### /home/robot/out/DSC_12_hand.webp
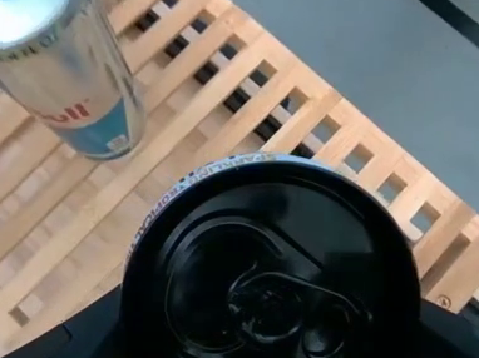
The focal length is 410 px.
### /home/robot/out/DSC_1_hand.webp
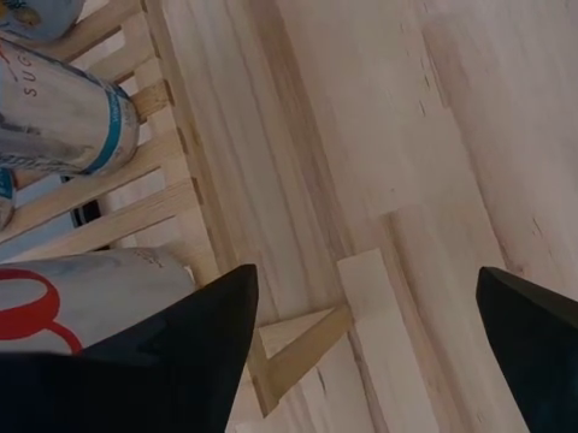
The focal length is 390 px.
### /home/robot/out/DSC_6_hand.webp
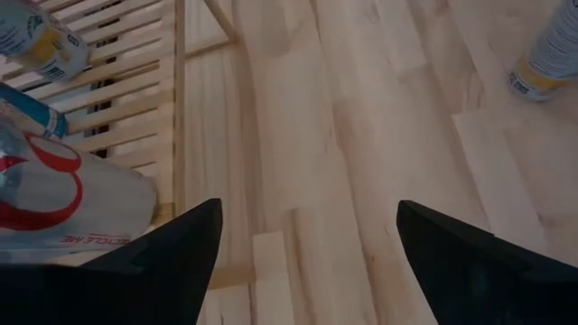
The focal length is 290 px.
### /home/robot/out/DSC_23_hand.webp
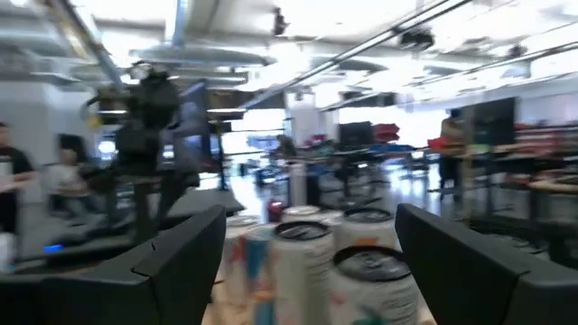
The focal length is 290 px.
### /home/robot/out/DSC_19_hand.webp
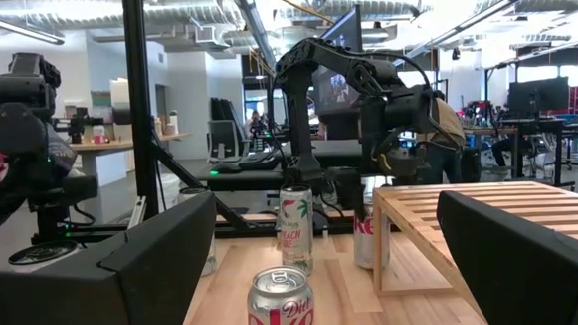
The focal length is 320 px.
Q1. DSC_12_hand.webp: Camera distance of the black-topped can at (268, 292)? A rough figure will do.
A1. 0.08 meters.

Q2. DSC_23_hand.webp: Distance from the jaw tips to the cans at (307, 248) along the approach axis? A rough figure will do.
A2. 0.10 meters.

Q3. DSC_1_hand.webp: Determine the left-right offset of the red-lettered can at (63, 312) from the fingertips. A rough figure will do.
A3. Left: 0.10 meters.

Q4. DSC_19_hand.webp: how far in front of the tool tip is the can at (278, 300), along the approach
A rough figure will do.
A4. 0.13 meters.

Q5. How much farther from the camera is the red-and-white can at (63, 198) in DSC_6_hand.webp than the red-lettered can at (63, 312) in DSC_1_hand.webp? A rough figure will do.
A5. 0.03 meters.

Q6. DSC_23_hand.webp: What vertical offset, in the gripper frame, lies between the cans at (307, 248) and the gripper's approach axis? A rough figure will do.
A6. Down: 0.09 meters.

